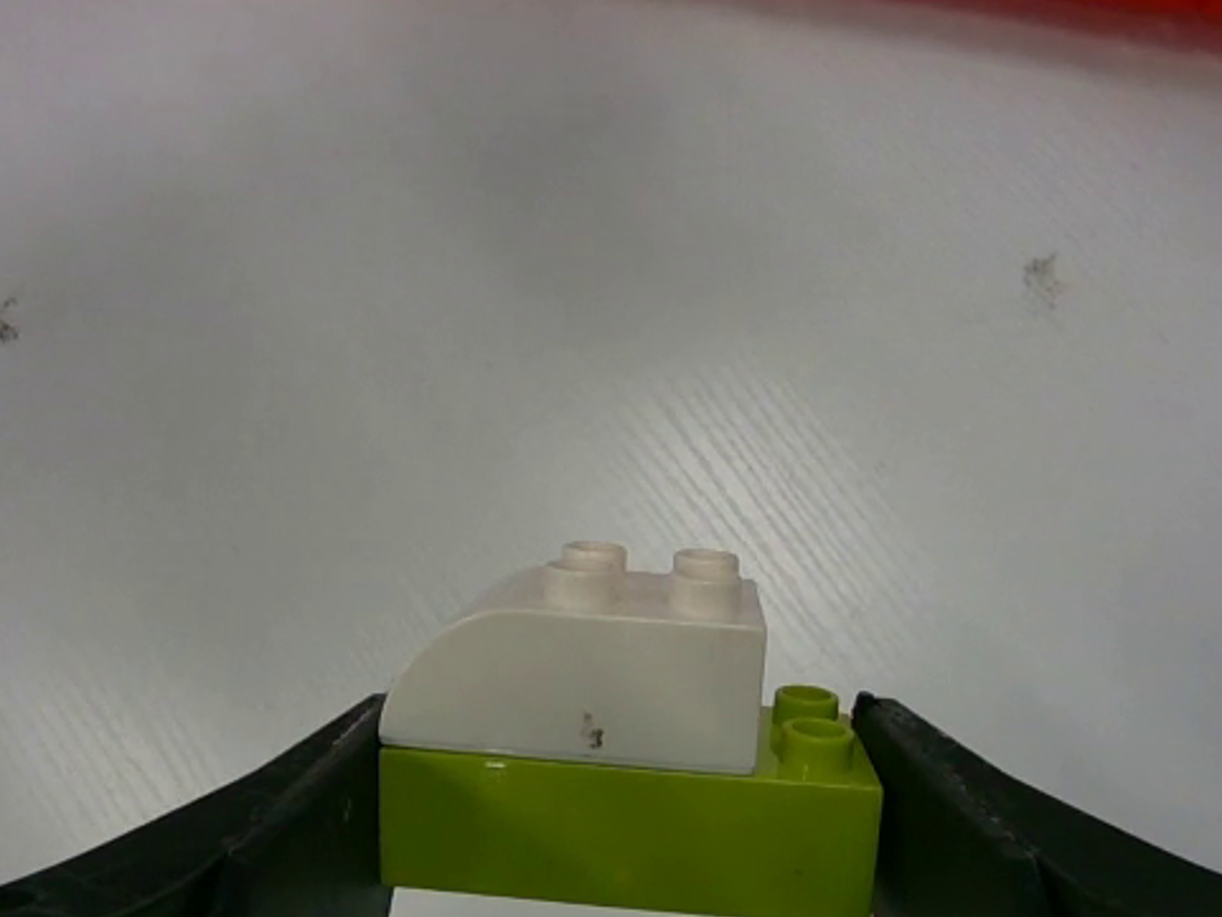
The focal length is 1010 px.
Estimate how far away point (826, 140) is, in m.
0.352
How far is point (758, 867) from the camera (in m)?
0.124
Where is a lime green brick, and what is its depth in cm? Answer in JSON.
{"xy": [778, 842], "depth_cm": 12.3}
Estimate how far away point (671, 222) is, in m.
0.346
